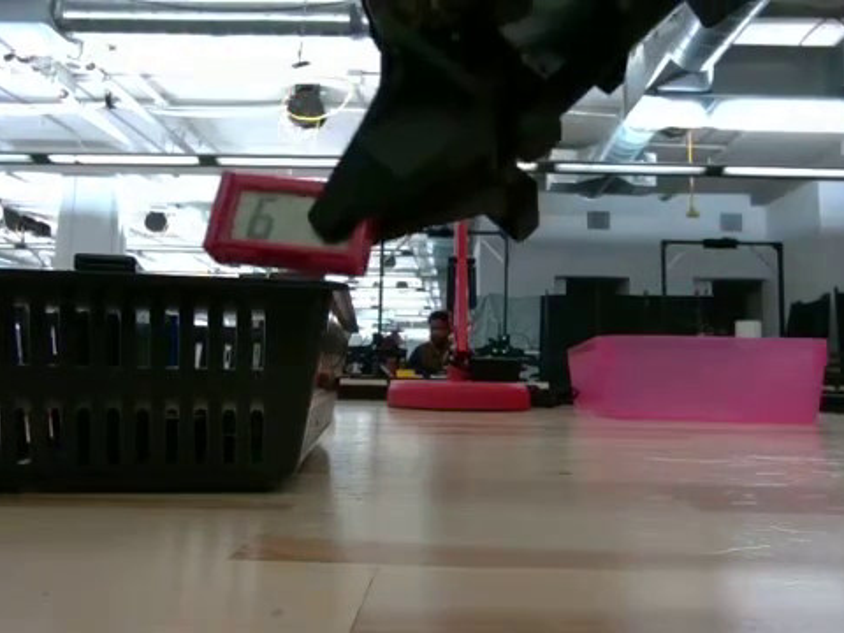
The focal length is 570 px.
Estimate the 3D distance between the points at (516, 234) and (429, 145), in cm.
9.9
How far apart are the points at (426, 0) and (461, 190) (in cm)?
8.0
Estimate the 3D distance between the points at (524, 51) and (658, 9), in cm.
6.7
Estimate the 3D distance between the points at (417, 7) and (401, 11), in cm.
1.0
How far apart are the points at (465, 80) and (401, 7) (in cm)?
8.6
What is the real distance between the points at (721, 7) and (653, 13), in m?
0.051
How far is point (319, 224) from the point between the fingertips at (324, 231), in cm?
1.1
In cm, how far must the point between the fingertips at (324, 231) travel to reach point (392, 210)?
3.0
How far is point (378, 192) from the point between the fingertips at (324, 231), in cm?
3.3
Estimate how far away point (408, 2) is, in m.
0.245
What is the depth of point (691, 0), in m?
0.269
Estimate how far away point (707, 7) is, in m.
0.265
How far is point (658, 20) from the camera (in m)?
0.240
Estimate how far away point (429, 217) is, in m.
0.241
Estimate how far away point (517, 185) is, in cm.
28.8
